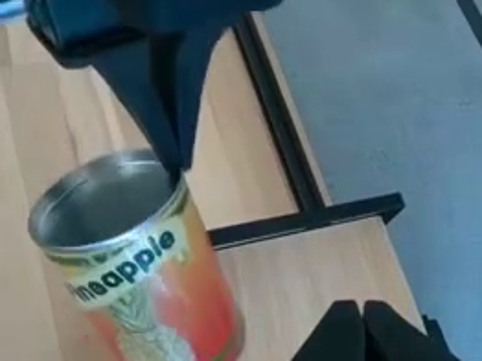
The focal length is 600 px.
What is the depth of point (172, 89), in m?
0.232
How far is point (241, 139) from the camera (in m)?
0.606
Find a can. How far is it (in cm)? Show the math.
Position in the image: (149, 269)
Opposite edges: (85, 314), (206, 233)
Size in the image = sqrt((206 - 85)**2 + (314 - 233)**2) = 146 px
True size ~ 6.2 cm
Distance = focal length * true size / size in the image = 600 * 6.2 / 146 = 25.5 cm
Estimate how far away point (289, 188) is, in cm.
59.8
